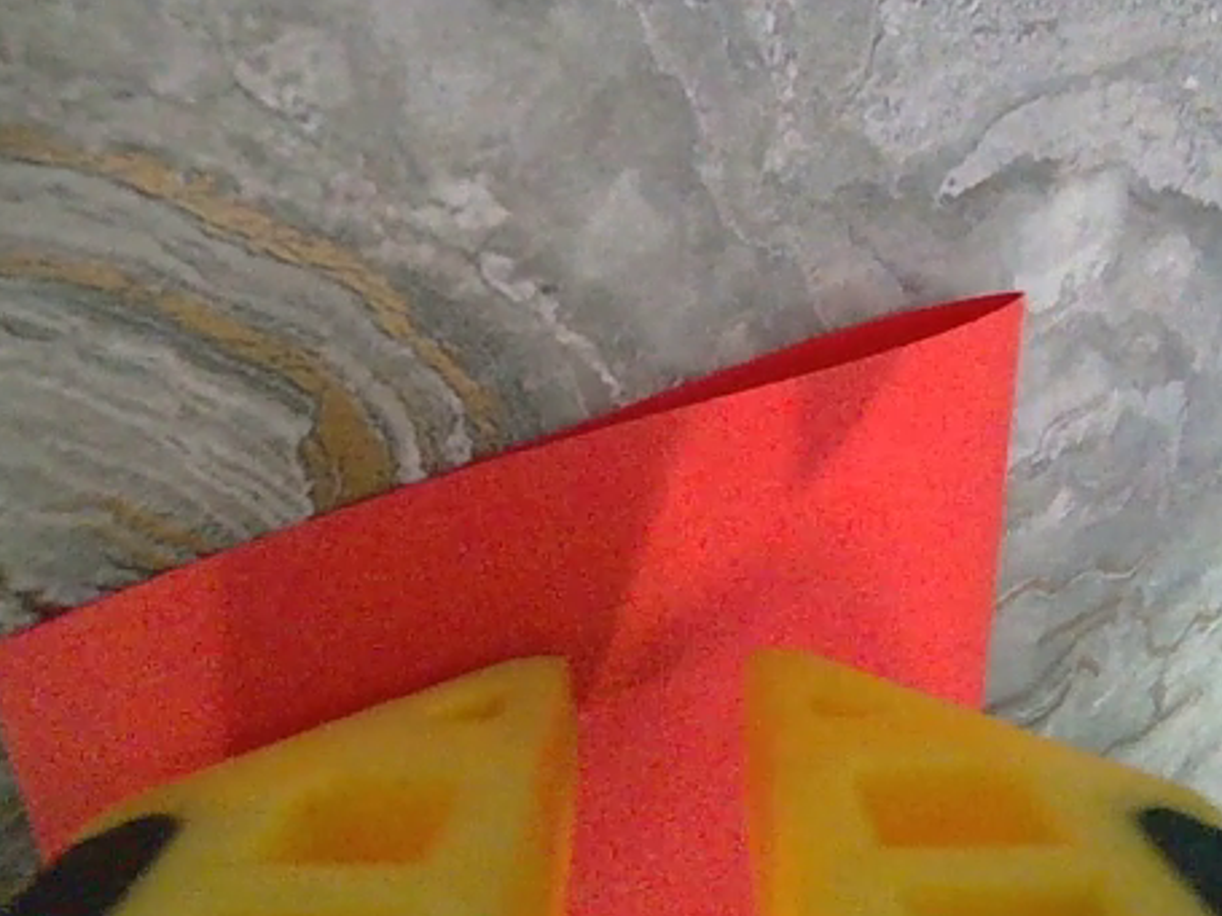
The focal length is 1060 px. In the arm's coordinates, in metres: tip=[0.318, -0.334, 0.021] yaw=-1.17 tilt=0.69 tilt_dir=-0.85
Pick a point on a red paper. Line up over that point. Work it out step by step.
Red paper: at (801, 498)
Where the gripper would land: (632, 697)
Offset right in the picture ≈ 0.019 m
Offset up in the picture ≈ 0.015 m
Picture right, in the arm's axes = (cos(yaw), sin(yaw)) = (cos(-1.17), sin(-1.17)) = (0.390, -0.921)
Picture up, in the arm's axes = (-sin(yaw), cos(yaw)) = (0.921, 0.390)
Move = offset right × picture right + offset up × picture up = 0.019 × (0.390, -0.921) + 0.015 × (0.921, 0.390) = (0.021, -0.012) m
New position = tip + move = (0.318, -0.334) + (0.021, -0.012) = (0.339, -0.346) m
Distance to move = √(0.021² + (-0.012)²) = 0.024 m
Lined up before moving (within 0.02 m)? 0.024 ≥ 0.02, so no
